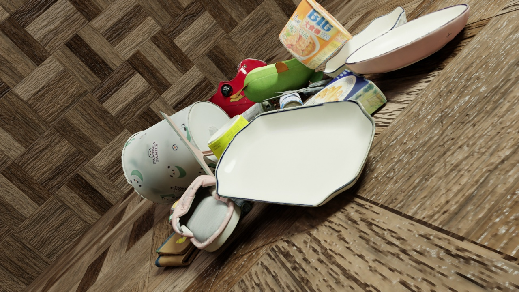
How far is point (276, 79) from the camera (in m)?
0.92
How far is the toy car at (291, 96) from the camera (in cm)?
107.3
